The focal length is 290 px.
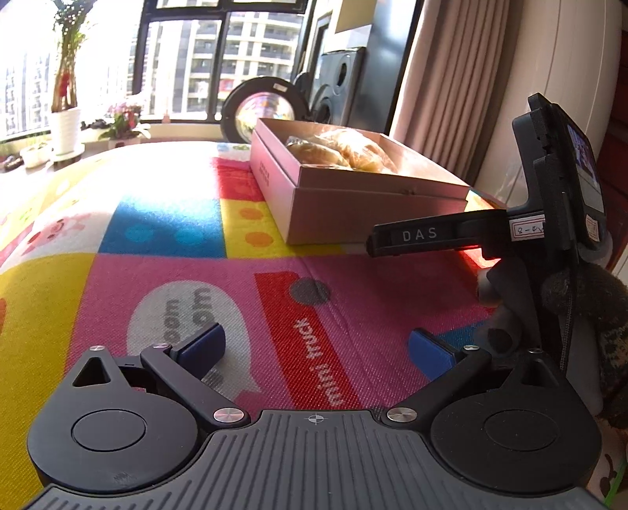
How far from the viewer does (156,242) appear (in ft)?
0.61

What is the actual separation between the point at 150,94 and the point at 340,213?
254.9 cm

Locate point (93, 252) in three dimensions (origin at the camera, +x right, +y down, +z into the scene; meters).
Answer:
(-0.149, -0.004, 0.155)

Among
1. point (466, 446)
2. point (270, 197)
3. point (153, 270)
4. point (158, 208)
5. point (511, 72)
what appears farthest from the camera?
point (511, 72)

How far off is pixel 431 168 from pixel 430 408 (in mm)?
331

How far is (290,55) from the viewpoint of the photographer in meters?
2.00

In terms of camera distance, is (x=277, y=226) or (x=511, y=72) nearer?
(x=277, y=226)

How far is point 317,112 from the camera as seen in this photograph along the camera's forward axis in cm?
142.6

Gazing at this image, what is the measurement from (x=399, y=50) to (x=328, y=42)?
40.48 inches

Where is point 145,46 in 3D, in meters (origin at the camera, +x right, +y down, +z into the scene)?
(-1.382, -1.723, 1.603)

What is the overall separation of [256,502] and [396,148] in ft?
1.40

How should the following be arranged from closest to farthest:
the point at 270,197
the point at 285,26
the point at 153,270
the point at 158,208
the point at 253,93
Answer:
1. the point at 153,270
2. the point at 158,208
3. the point at 270,197
4. the point at 253,93
5. the point at 285,26

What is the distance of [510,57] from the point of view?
1.837ft

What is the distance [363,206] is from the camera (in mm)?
236

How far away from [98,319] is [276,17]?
2576 millimetres

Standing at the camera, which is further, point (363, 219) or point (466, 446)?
point (363, 219)

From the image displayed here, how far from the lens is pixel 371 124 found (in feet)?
2.87

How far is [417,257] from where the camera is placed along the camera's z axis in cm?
26.7

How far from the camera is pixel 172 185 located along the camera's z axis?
0.26 m

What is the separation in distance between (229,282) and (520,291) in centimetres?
18.3

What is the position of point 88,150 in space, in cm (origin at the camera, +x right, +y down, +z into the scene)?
(-190.1, -90.4, 178.2)

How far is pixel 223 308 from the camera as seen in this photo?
162mm
